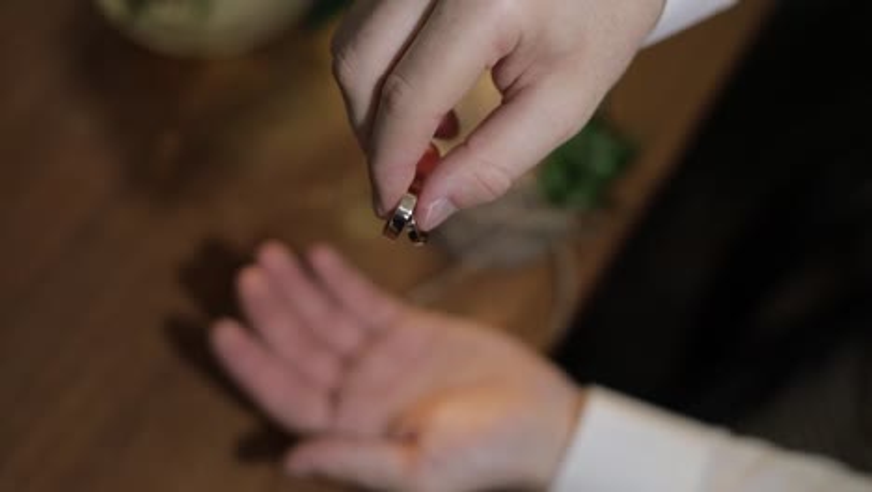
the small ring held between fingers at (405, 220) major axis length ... 20 millimeters
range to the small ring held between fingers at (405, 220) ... 641 millimeters
